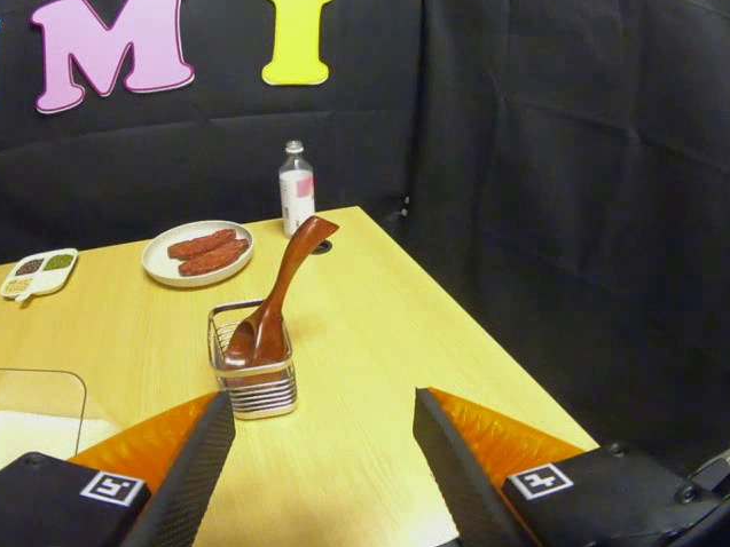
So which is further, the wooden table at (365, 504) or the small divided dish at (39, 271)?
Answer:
small divided dish
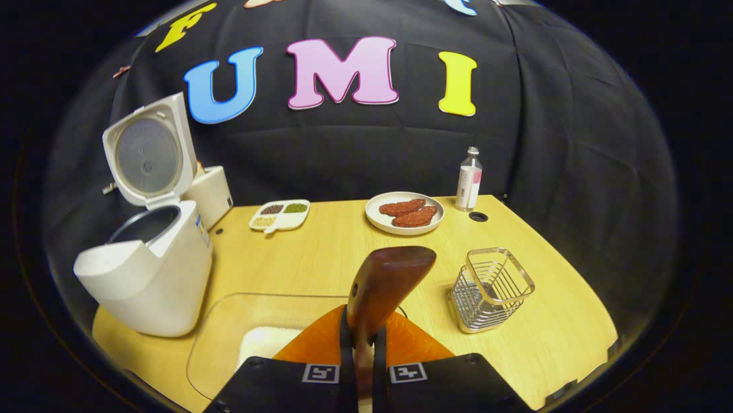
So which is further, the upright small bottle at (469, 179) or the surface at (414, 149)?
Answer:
surface at (414, 149)
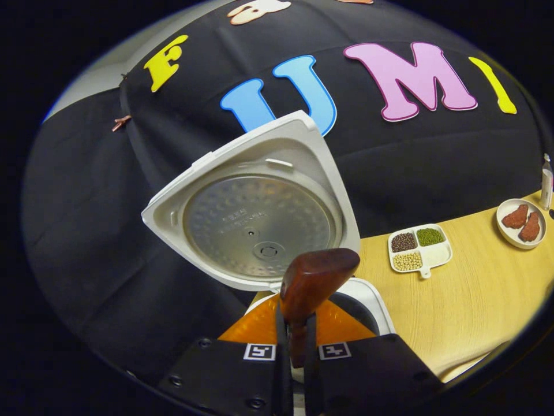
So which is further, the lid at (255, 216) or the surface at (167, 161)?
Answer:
surface at (167, 161)
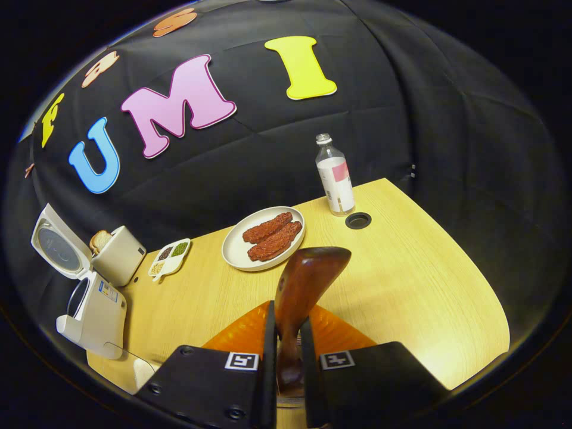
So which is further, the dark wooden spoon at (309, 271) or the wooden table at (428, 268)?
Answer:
wooden table
